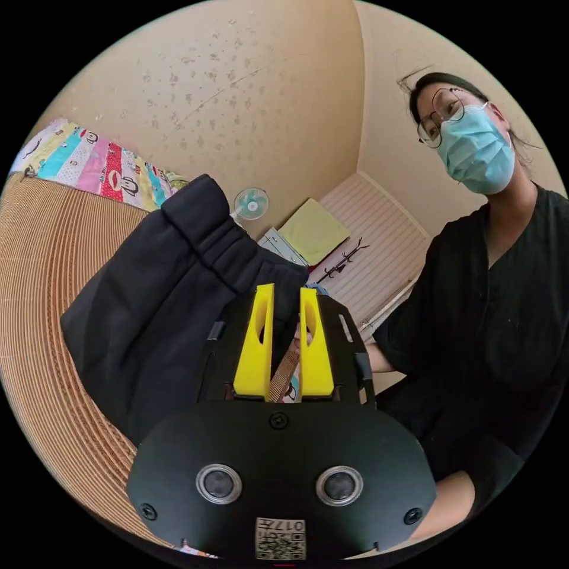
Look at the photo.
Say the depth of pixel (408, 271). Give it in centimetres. 256.0
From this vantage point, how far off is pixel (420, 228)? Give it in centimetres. 246.2
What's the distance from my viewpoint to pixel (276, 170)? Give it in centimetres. 170.1
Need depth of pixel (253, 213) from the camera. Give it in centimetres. 164.4
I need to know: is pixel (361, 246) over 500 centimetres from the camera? no
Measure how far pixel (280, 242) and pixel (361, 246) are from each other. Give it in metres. 1.436
